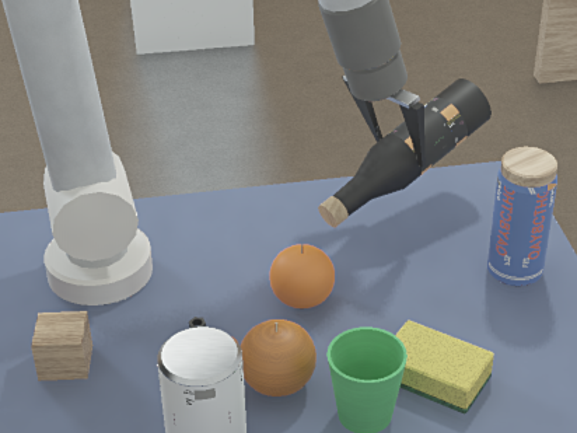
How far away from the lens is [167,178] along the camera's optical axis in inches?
102.24

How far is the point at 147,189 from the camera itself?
2.563 meters

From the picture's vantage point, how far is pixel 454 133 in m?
1.271

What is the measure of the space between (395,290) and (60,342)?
0.360 metres

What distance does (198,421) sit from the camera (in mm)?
997

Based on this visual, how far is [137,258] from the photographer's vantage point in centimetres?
122.6

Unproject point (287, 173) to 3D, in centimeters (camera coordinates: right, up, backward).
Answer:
(-0.1, 10.0, -260.8)

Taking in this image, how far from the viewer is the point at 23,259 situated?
4.213 ft

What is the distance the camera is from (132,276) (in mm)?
1213

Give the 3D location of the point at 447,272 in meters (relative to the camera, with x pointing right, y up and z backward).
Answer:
(0.177, -0.062, -1.253)

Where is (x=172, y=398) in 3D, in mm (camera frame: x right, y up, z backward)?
(-100, -158, -991)

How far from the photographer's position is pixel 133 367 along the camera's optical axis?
1142 millimetres

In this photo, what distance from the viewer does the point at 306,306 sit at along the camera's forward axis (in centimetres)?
118.6
